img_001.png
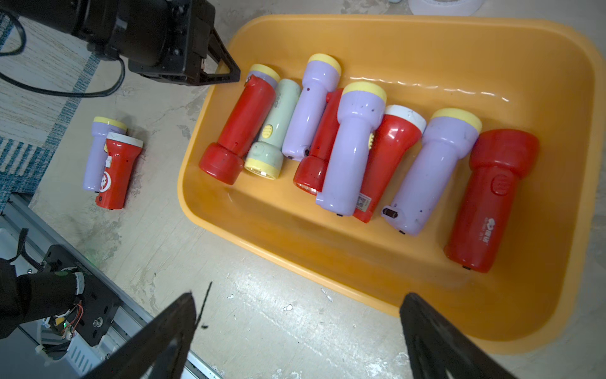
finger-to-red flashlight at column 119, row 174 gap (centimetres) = 39.6
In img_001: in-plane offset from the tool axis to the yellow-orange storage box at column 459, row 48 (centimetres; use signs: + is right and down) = (+15.8, -10.9)
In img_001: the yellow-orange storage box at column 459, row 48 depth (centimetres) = 21.2
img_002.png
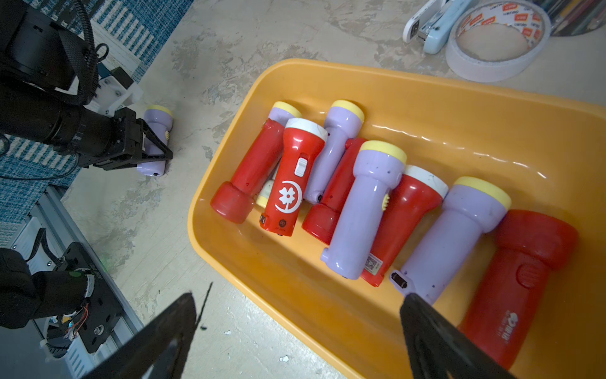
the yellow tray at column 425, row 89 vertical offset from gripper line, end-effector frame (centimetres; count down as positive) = -7.6
